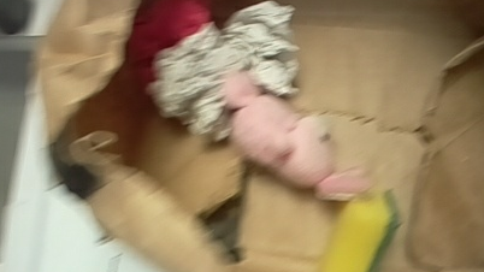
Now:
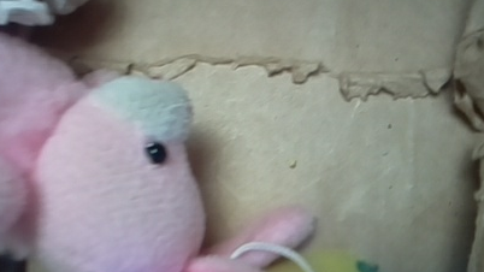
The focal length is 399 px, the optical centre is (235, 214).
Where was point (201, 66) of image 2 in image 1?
[328, 113]
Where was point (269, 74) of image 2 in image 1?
[352, 119]
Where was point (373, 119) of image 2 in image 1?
[391, 139]
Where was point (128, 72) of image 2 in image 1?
[298, 112]
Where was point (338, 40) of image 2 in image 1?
[380, 109]
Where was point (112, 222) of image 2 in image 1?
[311, 156]
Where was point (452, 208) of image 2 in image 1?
[418, 174]
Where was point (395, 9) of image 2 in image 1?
[402, 99]
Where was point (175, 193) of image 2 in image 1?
[327, 151]
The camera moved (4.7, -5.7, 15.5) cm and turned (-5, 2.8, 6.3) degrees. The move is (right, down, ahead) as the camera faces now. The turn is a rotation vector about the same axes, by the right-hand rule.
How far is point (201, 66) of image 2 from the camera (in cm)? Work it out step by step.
Match in image 1: (328, 113)
Lens distortion: small
Corrected for the turn = (328, 113) rotated by (5, -2.8, -6.3) degrees = (296, 67)
Parallax in x = 296 - 201 = 95 px
Pixels from centre = 296 - 235 = 61 px
Depth = (focal length * move right - pixels from centre * move ahead) / parallax = (399 * 4.7 - 61 * 15.5) / 95 = (1875.3 - 945.5) / 95 = 929.8 / 95 = 9.8 cm
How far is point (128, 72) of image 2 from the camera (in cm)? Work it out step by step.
Match in image 1: (298, 112)
Lens distortion: small
Corrected for the turn = (298, 112) rotated by (5, -2.8, -6.3) degrees = (266, 69)
Parallax in x = 266 - 128 = 138 px
Pixels from centre = 266 - 235 = 31 px
Depth = (focal length * move right - pixels from centre * move ahead) / parallax = (399 * 4.7 - 31 * 15.5) / 138 = (1875.3 - 480.5) / 138 = 1394.8 / 138 = 10.1 cm
